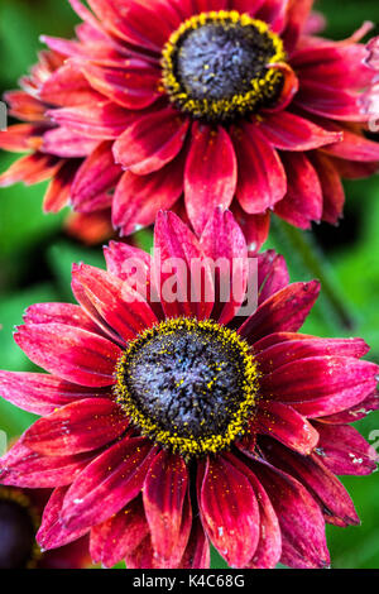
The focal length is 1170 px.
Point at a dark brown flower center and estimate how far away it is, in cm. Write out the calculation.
Location: (188, 384)
Opposite edges: (121, 358), (250, 410)
Apparent size = √((250 - 121)² + (410 - 358)²) = 139 px
Real size ≈ 2.0 cm
Distance = focal length × real size / apparent size = 1170 × 2.0 / 139 = 16.8 cm
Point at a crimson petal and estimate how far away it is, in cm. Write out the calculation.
Location: (167, 507)
Opposite edges: (163, 450), (168, 566)
Apparent size = √((168 - 163)² + (566 - 450)²) = 116 px
Real size ≈ 1.6 cm
Distance = focal length × real size / apparent size = 1170 × 1.6 / 116 = 16.1 cm
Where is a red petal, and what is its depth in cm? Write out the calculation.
Location: (230, 263)
Opposite edges: (221, 209), (230, 320)
Apparent size = √((230 - 221)² + (320 - 209)²) = 111 px
Real size ≈ 1.7 cm
Distance = focal length × real size / apparent size = 1170 × 1.7 / 111 = 17.9 cm
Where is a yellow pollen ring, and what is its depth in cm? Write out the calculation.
Location: (174, 437)
Opposite edges: (120, 358), (250, 417)
Apparent size = √((250 - 120)² + (417 - 358)²) = 143 px
Real size ≈ 2.1 cm
Distance = focal length × real size / apparent size = 1170 × 2.1 / 143 = 17.2 cm
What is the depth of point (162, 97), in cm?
20.6
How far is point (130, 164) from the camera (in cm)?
19.2
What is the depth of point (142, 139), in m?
0.196
